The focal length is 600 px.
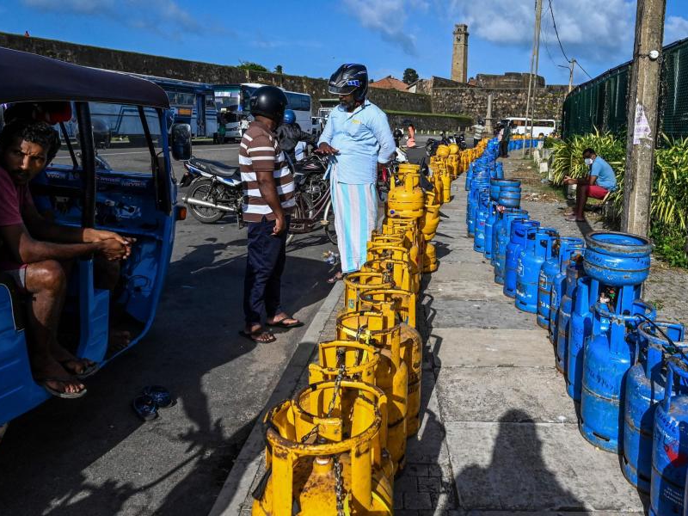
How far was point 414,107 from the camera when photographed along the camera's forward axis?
214ft

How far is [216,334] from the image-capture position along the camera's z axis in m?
5.37

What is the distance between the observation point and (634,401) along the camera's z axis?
2.83 metres

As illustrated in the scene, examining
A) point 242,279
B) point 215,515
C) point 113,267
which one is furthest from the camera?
point 242,279

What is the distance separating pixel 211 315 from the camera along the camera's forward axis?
5.88 meters

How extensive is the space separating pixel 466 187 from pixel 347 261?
9.53 meters

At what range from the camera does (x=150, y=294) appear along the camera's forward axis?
4.77m

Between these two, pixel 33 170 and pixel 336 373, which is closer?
pixel 336 373

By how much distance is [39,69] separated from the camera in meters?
3.19

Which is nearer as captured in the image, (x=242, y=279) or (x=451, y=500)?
(x=451, y=500)

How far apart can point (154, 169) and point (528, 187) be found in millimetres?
13652

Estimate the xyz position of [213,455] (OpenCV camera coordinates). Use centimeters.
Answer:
(-76, 115, 355)

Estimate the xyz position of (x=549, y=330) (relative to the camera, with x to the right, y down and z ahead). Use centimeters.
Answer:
(174, 62, 508)

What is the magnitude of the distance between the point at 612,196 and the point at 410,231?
259 inches

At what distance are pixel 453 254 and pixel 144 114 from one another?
16.0ft

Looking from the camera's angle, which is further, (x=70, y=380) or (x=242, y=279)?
(x=242, y=279)

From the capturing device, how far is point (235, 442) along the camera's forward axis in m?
3.68

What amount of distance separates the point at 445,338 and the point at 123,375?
256 cm

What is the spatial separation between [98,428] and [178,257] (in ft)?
14.2

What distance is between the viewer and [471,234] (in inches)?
386

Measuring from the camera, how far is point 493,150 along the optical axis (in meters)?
21.6

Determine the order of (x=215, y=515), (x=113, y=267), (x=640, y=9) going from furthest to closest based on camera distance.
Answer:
(x=640, y=9), (x=113, y=267), (x=215, y=515)

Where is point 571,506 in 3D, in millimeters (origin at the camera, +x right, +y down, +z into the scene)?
(1070, 1171, 2811)
